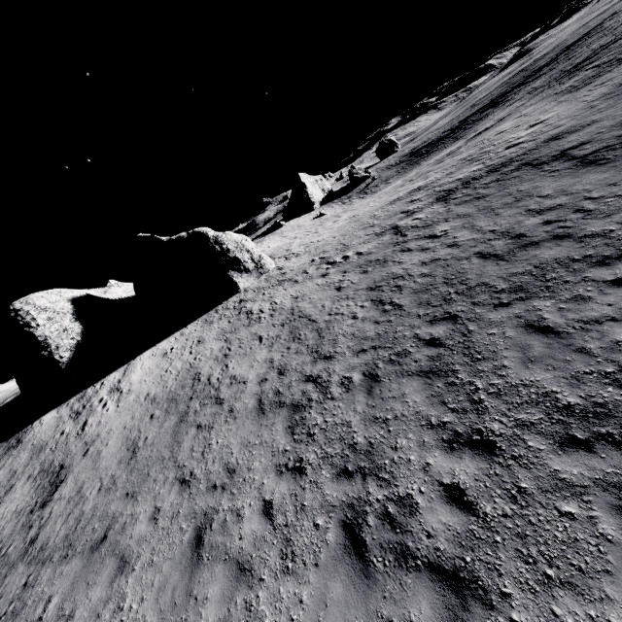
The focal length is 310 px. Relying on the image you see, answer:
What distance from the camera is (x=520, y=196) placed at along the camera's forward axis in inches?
494

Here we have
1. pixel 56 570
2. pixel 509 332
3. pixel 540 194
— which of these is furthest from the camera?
pixel 540 194

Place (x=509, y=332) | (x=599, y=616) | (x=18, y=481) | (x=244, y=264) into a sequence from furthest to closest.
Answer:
(x=244, y=264)
(x=18, y=481)
(x=509, y=332)
(x=599, y=616)

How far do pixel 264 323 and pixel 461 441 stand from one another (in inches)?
484

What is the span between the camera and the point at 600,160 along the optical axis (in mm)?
11164

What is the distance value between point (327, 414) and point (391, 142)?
82668 millimetres

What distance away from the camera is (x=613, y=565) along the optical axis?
3641 millimetres

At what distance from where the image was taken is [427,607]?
167 inches

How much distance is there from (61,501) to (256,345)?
9.47m

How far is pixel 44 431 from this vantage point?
18.0 m

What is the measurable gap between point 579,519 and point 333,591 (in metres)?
3.76

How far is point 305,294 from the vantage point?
17.2 meters

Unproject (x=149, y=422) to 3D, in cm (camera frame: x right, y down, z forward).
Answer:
(-723, 497, 1389)

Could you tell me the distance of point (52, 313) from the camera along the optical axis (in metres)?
20.8

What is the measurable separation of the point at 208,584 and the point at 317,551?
8.34ft

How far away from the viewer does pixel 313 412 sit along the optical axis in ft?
29.2

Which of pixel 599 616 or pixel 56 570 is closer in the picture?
pixel 599 616

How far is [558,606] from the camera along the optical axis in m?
3.62

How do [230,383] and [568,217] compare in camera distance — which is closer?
[568,217]

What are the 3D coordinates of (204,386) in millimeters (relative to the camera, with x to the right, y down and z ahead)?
(-4807, 3402, 14047)

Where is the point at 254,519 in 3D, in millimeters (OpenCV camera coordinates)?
(-1279, 4690, 6996)

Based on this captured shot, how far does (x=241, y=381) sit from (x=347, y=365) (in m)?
5.06
